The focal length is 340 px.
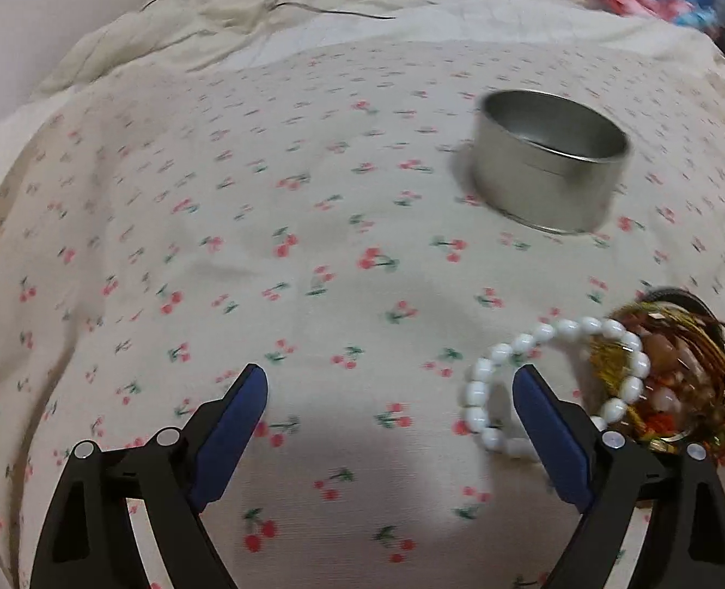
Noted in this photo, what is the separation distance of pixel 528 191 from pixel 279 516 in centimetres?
18.6

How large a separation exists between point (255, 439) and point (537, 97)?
0.866 feet

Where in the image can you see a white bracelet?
(548,386)

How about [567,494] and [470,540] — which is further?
[470,540]

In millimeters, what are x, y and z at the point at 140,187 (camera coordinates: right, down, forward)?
(-195, -89, 234)

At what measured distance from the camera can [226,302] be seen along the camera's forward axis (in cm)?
16.9

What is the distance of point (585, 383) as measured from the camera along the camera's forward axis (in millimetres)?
117

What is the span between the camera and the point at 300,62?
1.207 feet

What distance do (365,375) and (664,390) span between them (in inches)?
4.99

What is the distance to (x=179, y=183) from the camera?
0.720 ft

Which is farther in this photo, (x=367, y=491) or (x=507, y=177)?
(x=507, y=177)

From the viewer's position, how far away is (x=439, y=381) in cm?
13.0

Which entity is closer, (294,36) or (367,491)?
(367,491)

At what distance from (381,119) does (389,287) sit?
15.9 cm

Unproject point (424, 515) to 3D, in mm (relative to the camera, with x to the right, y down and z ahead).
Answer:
(19, 76, 96)

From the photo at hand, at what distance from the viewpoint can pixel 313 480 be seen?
0.109 m

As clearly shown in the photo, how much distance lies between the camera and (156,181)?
23.3cm

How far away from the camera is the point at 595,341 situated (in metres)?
0.116
